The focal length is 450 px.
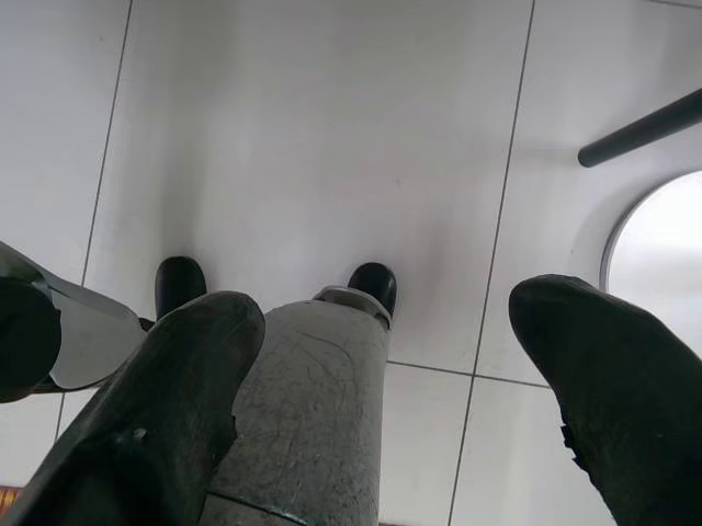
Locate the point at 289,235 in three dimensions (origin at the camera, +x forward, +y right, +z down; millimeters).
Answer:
(606, -84, -32)

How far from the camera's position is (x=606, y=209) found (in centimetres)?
59.5

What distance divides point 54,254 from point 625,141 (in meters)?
0.74

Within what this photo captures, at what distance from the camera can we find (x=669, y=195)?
0.58 metres

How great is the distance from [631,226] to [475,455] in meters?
0.37

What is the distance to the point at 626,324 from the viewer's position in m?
0.07

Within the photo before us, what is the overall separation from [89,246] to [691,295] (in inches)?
31.28

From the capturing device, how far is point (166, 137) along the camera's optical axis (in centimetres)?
61.4

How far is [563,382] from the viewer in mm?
84

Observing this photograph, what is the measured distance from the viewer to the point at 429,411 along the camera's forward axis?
606mm

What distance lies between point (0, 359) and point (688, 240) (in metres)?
0.71

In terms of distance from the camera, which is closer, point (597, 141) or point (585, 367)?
point (585, 367)

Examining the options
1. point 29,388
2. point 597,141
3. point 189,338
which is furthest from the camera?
point 597,141

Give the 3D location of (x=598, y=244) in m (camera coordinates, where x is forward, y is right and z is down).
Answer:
(0.594, 0.333, -0.018)

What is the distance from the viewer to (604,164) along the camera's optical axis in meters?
0.60

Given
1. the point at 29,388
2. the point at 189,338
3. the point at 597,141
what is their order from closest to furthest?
1. the point at 189,338
2. the point at 29,388
3. the point at 597,141

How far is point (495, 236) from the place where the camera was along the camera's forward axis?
0.60 metres

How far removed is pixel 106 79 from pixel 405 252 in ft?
1.58

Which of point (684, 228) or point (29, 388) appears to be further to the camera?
point (684, 228)

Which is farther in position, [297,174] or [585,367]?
[297,174]

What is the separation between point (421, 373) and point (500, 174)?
291 millimetres

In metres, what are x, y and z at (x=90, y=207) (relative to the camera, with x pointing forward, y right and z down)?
(0.613, -0.362, -0.070)

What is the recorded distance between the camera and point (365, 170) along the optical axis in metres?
0.61
